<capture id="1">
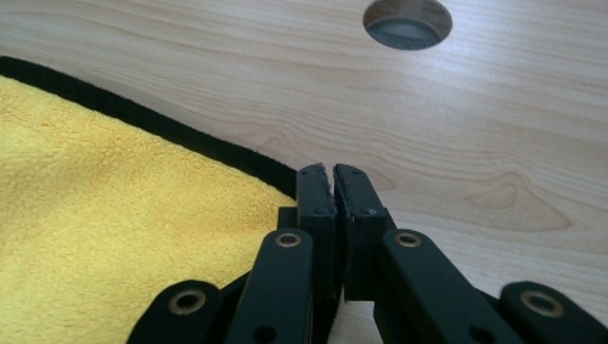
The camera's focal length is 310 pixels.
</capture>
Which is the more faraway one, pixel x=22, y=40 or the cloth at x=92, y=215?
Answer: Pixel x=22, y=40.
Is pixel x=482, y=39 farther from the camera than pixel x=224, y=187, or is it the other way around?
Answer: Pixel x=482, y=39.
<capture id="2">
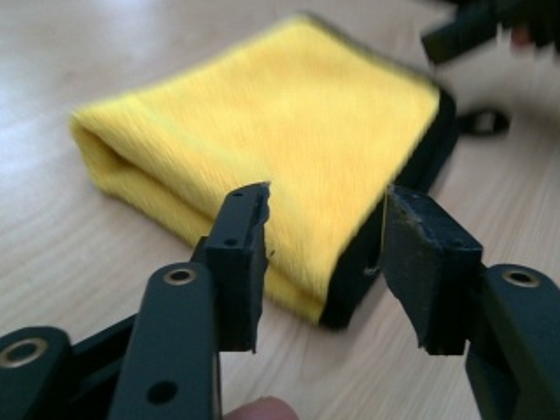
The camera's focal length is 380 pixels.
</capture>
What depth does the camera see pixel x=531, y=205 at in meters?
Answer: 0.218 m.
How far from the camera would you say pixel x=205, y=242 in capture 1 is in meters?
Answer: 0.108 m.
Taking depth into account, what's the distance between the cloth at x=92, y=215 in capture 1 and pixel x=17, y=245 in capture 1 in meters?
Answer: 0.027 m.
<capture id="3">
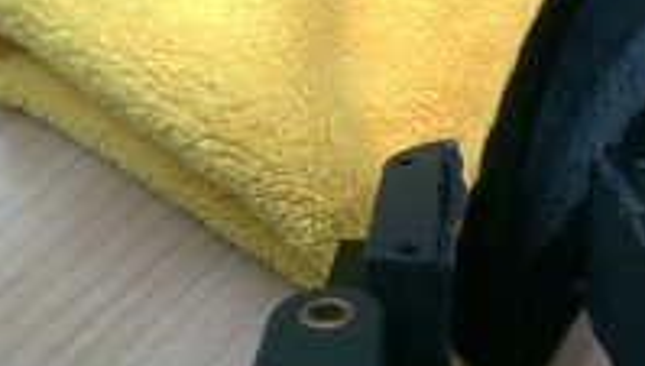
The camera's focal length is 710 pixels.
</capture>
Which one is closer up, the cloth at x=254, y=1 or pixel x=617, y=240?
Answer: Pixel x=617, y=240.
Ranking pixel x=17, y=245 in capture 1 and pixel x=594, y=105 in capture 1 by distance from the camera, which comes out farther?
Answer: Pixel x=594, y=105 in capture 1.
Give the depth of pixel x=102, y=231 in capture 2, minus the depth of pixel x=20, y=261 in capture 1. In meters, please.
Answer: 0.051 m.
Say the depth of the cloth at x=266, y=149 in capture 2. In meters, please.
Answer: 0.195 m.
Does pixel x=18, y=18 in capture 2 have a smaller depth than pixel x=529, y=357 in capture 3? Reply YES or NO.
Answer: NO.
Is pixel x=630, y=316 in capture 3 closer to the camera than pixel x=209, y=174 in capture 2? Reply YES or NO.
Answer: YES.
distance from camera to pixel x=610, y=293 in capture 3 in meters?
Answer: 0.082 m.
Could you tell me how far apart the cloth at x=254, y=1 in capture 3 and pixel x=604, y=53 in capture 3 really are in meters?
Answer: 0.063 m.
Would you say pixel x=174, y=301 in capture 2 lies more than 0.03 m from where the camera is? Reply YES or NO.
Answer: YES.
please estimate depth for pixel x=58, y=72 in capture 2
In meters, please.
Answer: 0.241 m.
